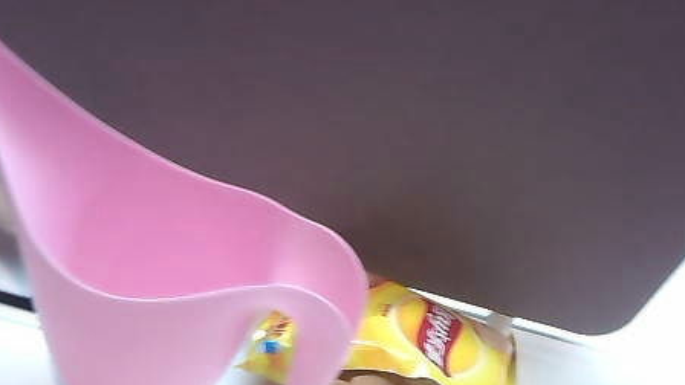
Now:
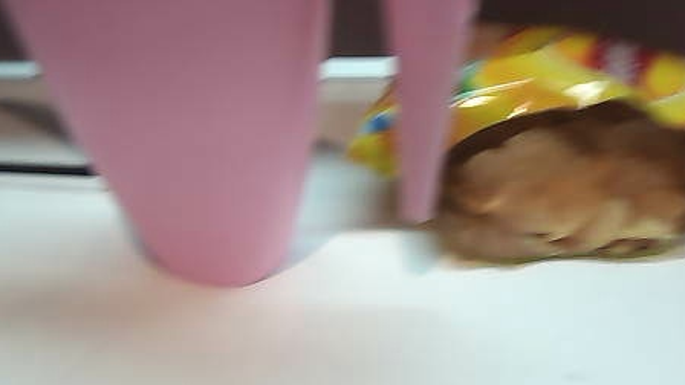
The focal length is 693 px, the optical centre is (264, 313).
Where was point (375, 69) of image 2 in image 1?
hidden
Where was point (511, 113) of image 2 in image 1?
[361, 366]
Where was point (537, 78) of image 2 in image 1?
[381, 344]
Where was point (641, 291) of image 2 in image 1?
out of view
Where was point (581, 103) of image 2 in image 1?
[405, 373]
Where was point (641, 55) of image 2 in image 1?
[450, 330]
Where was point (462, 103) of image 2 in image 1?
hidden
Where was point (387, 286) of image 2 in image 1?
out of view
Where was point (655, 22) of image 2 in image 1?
[469, 286]
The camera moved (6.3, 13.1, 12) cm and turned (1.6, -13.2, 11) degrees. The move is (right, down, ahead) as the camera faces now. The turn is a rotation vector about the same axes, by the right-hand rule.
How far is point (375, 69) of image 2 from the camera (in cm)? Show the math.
In image 1: hidden, so can't triangulate
Depth by eye ≈ 53.5 cm
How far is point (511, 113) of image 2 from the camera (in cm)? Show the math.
In image 1: (361, 366)
Lens distortion: small
Without the rotation = (361, 366) rotated by (-1.6, 13.2, -11) degrees = (543, 353)
Parallax in y = 353 - 113 = 240 px
Pixels from centre = 353 - 313 = 40 px
Depth = (focal length * move down - pixels from centre * move ahead) / parallax = (693 * 13.1 - 40 * 12) / 240 = (9078.3 - 480) / 240 = 8598.3 / 240 = 35.8 cm
